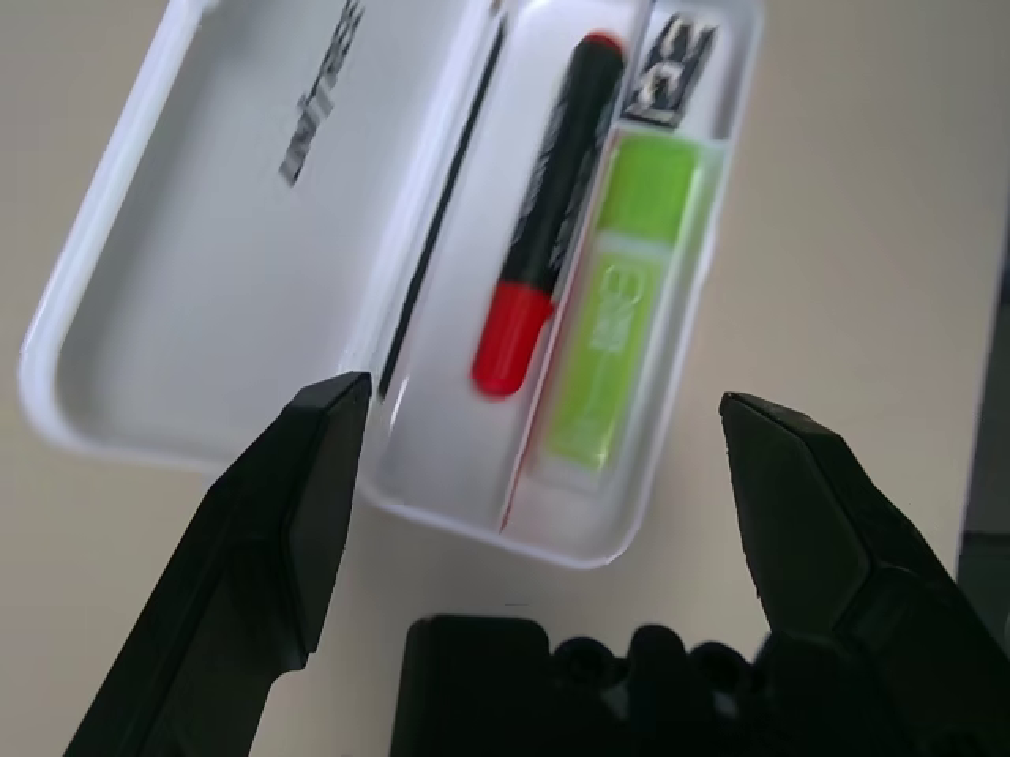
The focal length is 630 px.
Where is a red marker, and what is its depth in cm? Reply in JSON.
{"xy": [521, 311], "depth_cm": 18.3}
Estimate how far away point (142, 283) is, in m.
0.122
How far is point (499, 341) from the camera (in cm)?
18.2
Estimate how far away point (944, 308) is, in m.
0.194
